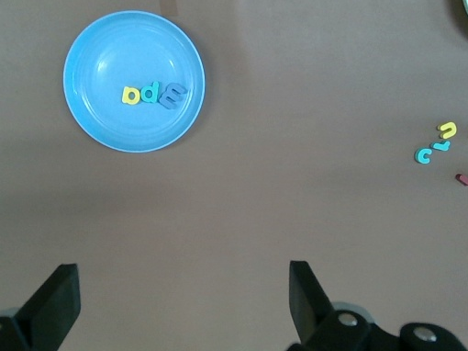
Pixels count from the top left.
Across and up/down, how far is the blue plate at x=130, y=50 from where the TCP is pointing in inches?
4.0 in to the left / 6.0 in up.
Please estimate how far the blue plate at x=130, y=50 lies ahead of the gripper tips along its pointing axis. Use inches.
14.2 in.
